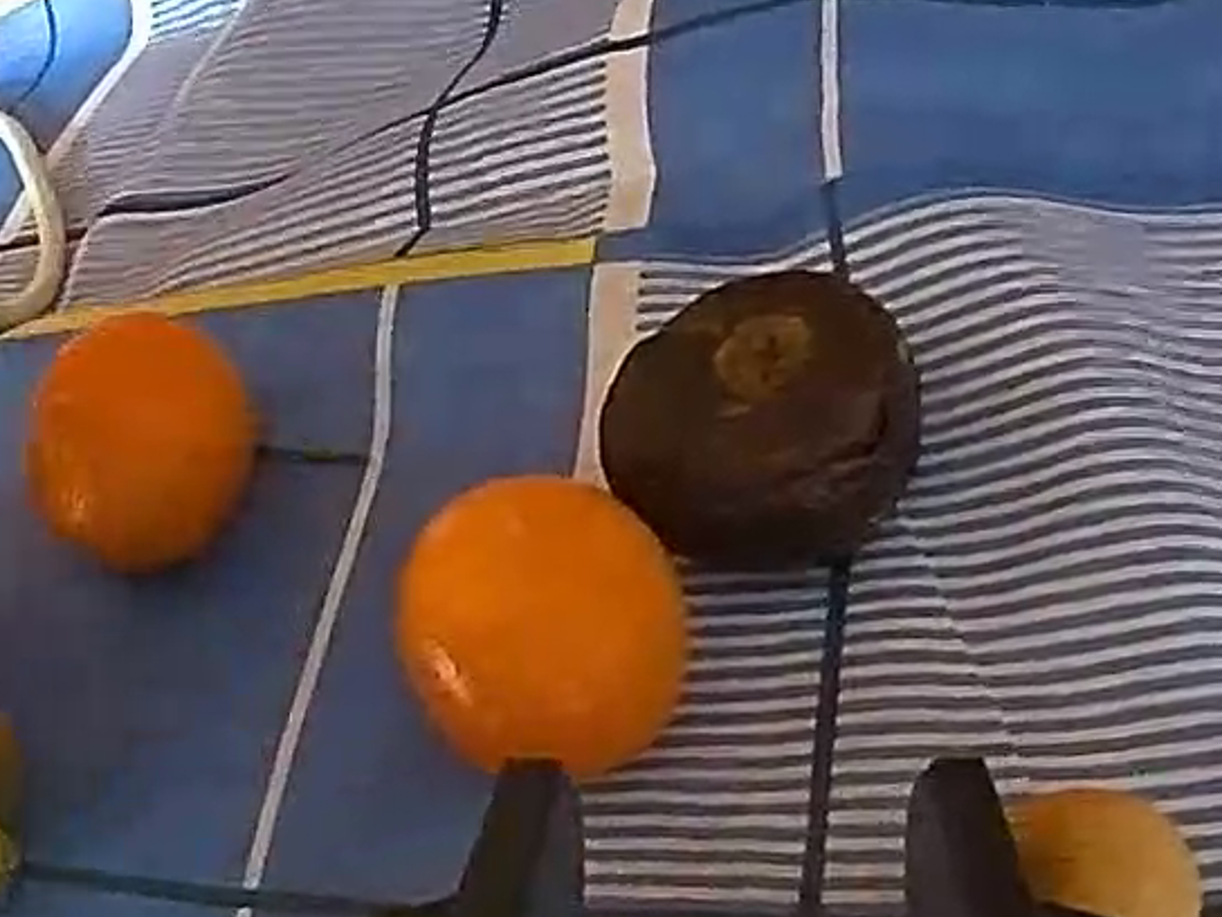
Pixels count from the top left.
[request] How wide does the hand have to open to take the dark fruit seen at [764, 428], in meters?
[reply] 0.04 m
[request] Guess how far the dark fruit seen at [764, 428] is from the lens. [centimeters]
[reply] 17 cm
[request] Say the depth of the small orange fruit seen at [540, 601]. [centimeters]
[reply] 15 cm
